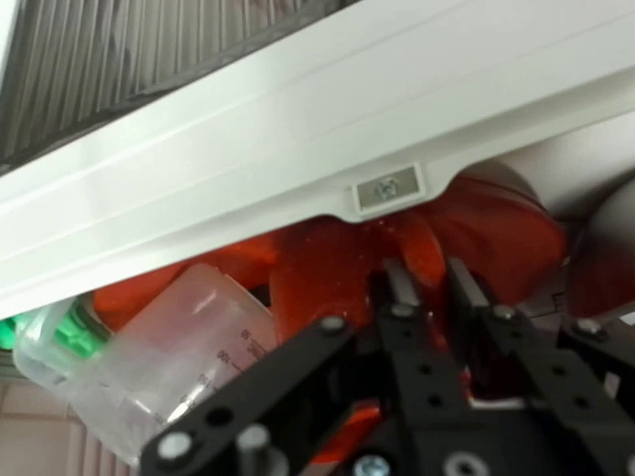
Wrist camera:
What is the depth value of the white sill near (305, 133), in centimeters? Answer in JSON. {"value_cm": 15.8}
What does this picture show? A dark gripper reaches towards glossy red items and a clear plastic measuring container beneath a white ledge.
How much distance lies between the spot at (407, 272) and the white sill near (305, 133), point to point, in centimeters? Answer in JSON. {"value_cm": 5.6}
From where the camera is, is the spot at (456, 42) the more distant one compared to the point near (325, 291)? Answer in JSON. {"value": false}
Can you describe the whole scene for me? A pale ledge with a small metal plate and screw runs diagonally across the view, with a ribbed, see-through surface above it. Below it are shiny red objects and a translucent container with printed measurement marks, lying tilted. Black gripper parts with metal screws fill the lower right.
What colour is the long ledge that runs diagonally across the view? White
